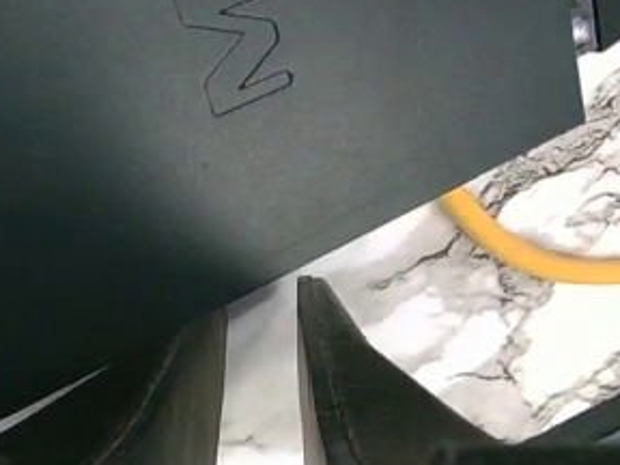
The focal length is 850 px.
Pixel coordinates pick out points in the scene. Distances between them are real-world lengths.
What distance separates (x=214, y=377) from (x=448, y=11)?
77mm

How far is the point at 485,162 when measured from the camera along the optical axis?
12.2 centimetres

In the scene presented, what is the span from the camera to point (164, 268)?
0.106 meters

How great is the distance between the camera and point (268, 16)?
100mm

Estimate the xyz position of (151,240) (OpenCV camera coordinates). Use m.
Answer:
(-0.020, 0.001, 0.104)

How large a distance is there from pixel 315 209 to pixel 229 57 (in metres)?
0.024

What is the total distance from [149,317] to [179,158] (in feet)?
0.071

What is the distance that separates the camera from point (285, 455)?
6.94 inches

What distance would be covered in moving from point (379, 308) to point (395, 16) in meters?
0.079

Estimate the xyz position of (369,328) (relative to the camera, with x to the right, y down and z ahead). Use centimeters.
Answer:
(1.2, 1.9, 17.4)

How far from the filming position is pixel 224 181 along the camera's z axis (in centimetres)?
10.5

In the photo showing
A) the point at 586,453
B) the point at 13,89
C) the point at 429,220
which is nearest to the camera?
the point at 586,453

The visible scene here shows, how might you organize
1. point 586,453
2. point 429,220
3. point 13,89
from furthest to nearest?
1. point 429,220
2. point 13,89
3. point 586,453

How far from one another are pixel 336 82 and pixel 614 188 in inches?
4.31

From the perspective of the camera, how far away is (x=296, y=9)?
101mm

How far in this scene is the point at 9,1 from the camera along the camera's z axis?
0.087 meters

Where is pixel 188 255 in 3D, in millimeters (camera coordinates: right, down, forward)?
(-15, 3, 107)

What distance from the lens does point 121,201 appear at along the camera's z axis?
0.330 ft

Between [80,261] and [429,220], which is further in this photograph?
[429,220]

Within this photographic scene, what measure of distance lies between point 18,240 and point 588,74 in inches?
4.97

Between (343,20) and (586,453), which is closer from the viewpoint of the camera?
(586,453)

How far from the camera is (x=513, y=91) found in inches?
4.68
